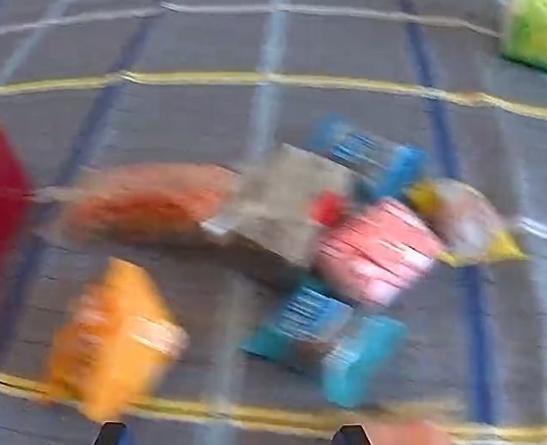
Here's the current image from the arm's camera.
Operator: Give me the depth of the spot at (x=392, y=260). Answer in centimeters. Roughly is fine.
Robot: 21 centimeters
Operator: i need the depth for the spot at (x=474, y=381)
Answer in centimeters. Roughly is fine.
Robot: 20 centimeters
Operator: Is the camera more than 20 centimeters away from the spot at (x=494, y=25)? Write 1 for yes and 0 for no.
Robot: 1
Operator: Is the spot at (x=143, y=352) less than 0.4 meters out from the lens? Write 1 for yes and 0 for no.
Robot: 1
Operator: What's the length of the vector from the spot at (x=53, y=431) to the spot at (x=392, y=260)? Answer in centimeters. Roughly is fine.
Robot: 15 centimeters
